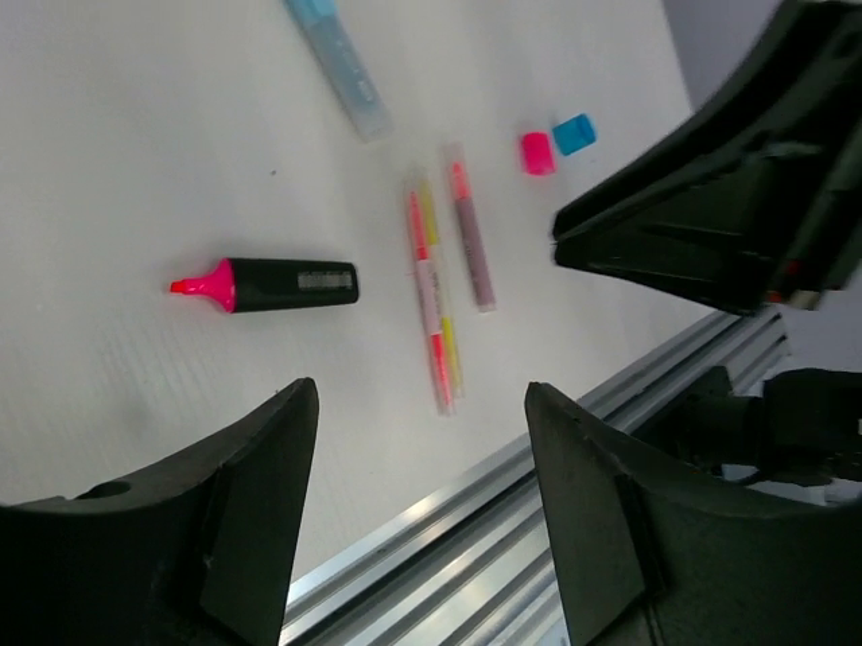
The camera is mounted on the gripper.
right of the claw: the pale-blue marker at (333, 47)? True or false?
false
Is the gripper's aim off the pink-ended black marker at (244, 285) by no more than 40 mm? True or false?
false
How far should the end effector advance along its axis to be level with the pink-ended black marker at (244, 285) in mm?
Along the tool axis, the pink-ended black marker at (244, 285) sits beyond the tool tip by 98 mm.
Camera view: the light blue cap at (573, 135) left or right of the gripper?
Compared with the jaws, the light blue cap at (573, 135) is off to the right.
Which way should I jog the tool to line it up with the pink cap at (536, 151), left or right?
The lateral correction needed for the pink cap at (536, 151) is to the right.
